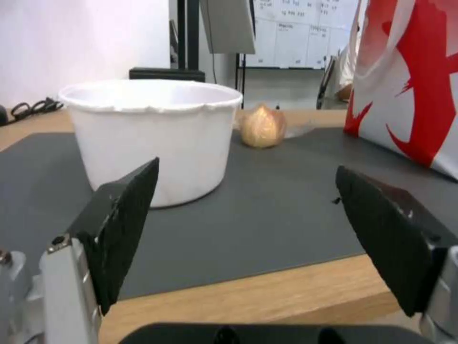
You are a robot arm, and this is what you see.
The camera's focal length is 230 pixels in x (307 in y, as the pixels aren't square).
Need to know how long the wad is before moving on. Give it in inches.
4
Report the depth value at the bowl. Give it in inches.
9
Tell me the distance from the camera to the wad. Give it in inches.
18
